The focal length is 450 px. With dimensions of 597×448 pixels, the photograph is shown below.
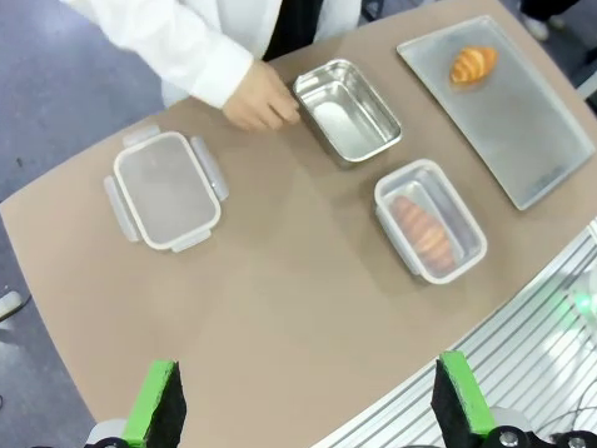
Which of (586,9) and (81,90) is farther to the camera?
(586,9)

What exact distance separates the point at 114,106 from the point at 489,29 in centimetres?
144.5

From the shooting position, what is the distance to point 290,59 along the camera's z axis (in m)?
0.823

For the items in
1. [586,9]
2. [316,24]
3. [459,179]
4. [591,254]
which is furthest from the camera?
[586,9]

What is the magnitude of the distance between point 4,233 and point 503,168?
1.710 meters

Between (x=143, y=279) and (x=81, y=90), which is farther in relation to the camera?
(x=81, y=90)

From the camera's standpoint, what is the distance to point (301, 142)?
0.770 m

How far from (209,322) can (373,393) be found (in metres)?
0.271

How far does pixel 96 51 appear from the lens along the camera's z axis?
1808 millimetres

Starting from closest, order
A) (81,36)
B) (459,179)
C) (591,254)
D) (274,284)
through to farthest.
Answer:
(274,284) → (459,179) → (591,254) → (81,36)

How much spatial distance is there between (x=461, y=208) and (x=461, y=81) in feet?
1.037

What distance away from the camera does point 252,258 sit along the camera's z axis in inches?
27.40

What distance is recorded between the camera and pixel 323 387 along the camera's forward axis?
646 millimetres

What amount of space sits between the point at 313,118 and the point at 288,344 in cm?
36.3

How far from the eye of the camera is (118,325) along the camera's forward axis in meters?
0.637

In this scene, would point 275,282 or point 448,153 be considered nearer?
point 275,282

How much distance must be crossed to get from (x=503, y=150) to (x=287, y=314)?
1.747 feet

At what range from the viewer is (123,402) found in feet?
1.977

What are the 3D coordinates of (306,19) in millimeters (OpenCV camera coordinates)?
(13, -390, 807)

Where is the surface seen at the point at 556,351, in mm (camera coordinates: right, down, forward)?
(568, 276, 861)

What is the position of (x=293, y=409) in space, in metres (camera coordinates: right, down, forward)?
(-0.008, 0.273, 0.630)

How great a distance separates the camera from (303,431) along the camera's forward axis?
0.621m

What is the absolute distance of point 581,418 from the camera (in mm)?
821
